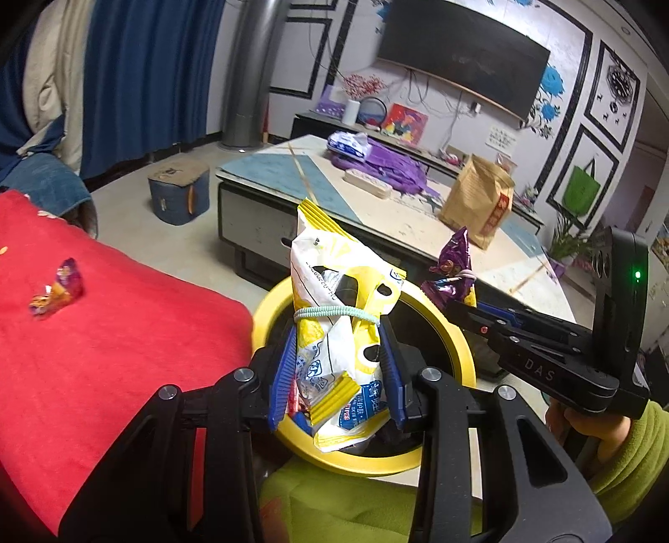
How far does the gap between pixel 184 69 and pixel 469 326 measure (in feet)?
7.288

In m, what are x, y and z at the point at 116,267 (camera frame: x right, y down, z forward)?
(-0.203, 0.002, 0.176)

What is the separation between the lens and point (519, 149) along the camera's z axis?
4.810 ft

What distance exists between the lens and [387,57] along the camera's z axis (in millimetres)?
1426

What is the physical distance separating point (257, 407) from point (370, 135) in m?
1.772

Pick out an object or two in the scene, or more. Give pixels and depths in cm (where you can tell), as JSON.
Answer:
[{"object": "yellow-rimmed trash bin", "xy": [455, 329]}, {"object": "red blanket", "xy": [125, 334], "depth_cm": 13.7}, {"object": "yellow-and-white wipes packet", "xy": [335, 320], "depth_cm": 10.9}, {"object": "brown paper bag", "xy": [477, 200], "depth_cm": 64.7}, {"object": "purple backpack", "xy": [385, 163], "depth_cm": 91.9}, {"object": "counter", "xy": [292, 176], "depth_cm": 76.0}]

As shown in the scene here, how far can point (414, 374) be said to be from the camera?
0.080 m

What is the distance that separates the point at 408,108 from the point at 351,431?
210.1 centimetres

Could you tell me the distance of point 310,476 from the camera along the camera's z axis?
0.254 meters

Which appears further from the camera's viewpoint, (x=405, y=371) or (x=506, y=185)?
(x=506, y=185)

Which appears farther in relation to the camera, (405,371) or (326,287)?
(326,287)

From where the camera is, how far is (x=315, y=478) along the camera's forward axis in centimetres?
25.2

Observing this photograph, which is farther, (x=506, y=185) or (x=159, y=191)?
(x=159, y=191)

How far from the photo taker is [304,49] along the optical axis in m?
1.611

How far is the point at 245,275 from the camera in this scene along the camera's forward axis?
37.77 inches

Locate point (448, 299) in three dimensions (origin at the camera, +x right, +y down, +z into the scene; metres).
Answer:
(0.089, 0.026, 0.187)

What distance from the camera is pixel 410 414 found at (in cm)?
6.3

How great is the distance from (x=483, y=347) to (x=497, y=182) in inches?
20.32
